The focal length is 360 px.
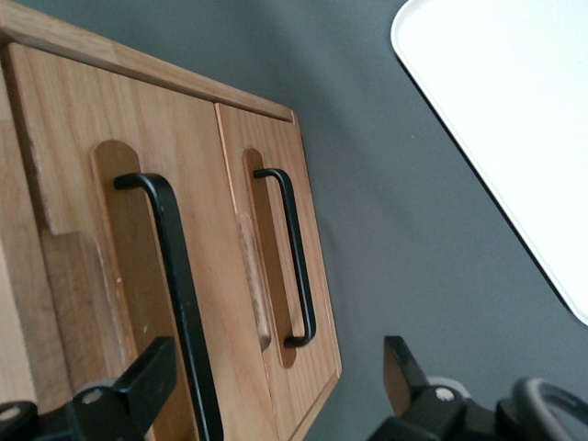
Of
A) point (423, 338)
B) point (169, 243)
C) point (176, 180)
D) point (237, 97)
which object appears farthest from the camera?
point (423, 338)

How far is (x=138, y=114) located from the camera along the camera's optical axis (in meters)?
0.22

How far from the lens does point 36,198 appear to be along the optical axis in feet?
0.52

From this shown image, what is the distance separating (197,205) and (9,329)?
0.425 ft

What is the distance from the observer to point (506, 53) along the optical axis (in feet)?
1.11

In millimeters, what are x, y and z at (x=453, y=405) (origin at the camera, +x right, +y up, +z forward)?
(40, -48, 90)

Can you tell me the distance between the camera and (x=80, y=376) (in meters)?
0.16

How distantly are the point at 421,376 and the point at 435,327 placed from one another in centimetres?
32.8

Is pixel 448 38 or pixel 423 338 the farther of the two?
pixel 423 338

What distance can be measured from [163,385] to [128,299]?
7.7cm

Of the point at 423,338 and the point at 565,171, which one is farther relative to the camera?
the point at 423,338

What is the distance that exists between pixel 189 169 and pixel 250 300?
0.386 ft

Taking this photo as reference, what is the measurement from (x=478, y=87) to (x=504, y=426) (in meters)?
0.35

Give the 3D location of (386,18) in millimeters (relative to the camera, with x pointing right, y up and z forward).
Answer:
(96, 220, 382)

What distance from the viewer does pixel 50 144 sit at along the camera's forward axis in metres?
0.17

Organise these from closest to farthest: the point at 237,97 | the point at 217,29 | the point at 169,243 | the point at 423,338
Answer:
the point at 169,243 → the point at 237,97 → the point at 423,338 → the point at 217,29

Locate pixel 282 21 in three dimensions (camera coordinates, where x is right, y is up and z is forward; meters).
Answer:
(-0.019, 0.245, 0.432)

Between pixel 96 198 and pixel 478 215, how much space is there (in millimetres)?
348

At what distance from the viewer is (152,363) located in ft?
0.39

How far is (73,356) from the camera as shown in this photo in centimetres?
16.2

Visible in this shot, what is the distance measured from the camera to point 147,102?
22.3 cm

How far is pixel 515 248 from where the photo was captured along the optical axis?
35.9cm
